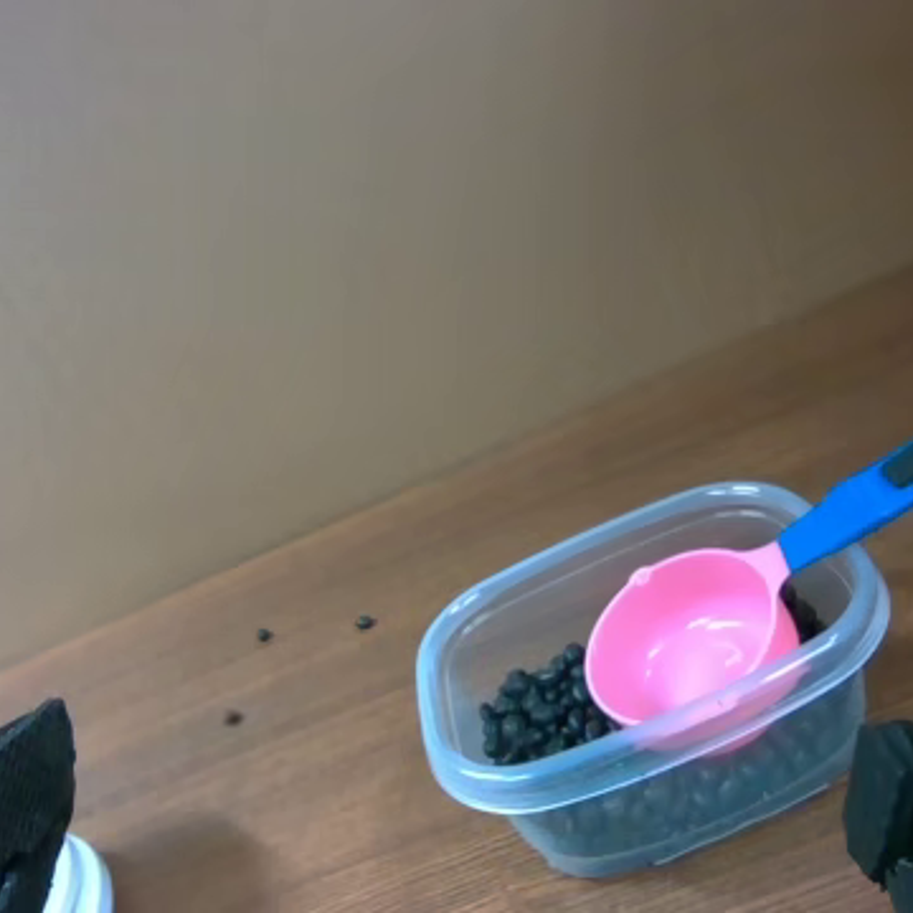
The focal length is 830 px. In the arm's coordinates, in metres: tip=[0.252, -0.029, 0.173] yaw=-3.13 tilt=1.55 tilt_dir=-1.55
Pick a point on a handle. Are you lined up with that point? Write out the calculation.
Handle: at (863, 505)
Going straight down, the gripper lands: below the image
Error right in the image ≈ 0.091 m
Error up in the image ≈ 0.158 m
Image right, in the arm's axes = (cos(yaw), sin(yaw)) = (cos(-3.13), sin(-3.13)) = (-1.000, -0.012)
Image up, in the arm's axes = (-sin(yaw), cos(yaw)) = (0.012, -1.000)
Move = error right * image right + error up * image up = 0.091 * (-1.000, -0.012) + 0.158 * (0.012, -1.000) = (-0.089, -0.159) m
Target = tip + move = (0.252, -0.029) + (-0.089, -0.159) = (0.163, -0.188) m
Length of the move = sqrt((-0.089)^2 + (-0.159)^2) = 0.182 m
Lined up (within 0.02 m)? 0.182 >= 0.02, so no
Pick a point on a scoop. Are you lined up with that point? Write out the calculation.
Scoop: at (693, 625)
Going straight down, the gripper lands: below the image
Error right in the image ≈ 0.029 m
Error up in the image ≈ 0.176 m
Image right, in the arm's axes = (cos(yaw), sin(yaw)) = (cos(-3.13), sin(-3.13)) = (-1.000, -0.012)
Image up, in the arm's axes = (-sin(yaw), cos(yaw)) = (0.012, -1.000)
Move = error right * image right + error up * image up = 0.029 * (-1.000, -0.012) + 0.176 * (0.012, -1.000) = (-0.027, -0.176) m
Target = tip + move = (0.252, -0.029) + (-0.027, -0.176) = (0.225, -0.205) m
Length of the move = sqrt((-0.027)^2 + (-0.176)^2) = 0.178 m
Lined up (within 0.02 m)? 0.178 >= 0.02, so no
